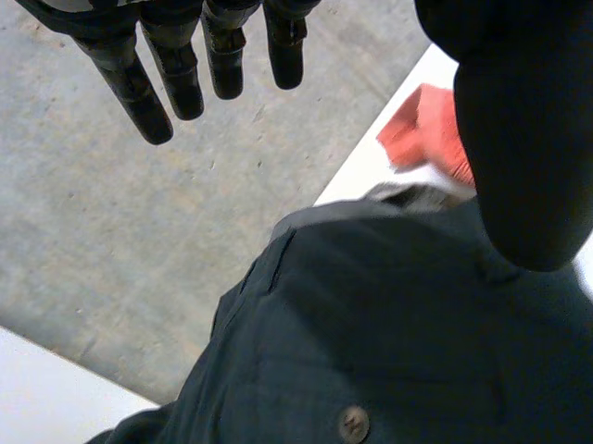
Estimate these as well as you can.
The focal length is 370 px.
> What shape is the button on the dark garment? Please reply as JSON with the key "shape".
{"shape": "round"}
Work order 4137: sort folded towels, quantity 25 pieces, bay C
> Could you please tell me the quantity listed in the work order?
25 pieces
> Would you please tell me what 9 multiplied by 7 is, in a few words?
It is 63
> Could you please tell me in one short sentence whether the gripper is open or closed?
The gripper is open.
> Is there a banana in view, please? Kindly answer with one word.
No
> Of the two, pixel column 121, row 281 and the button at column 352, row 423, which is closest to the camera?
The button at column 352, row 423.
